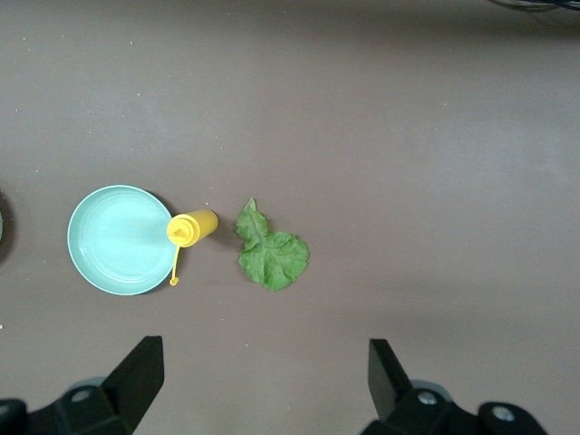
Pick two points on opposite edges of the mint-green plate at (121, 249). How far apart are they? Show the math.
Actual span ≈ 19.7 cm
Opposite edges: (120, 186), (120, 294)
Span in the image = 294 - 186 = 108 px
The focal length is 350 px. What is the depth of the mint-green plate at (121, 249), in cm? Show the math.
Distance = focal length · actual span / span in the image = 350 · 19.7 / 108 = 63.8 cm
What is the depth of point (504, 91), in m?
0.62
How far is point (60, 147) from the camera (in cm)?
63.1
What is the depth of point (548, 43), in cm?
60.9
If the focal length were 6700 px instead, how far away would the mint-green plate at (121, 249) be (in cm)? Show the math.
Distance = focal length · actual span / span in the image = 6700 · 19.7 / 108 = 1222.1 cm
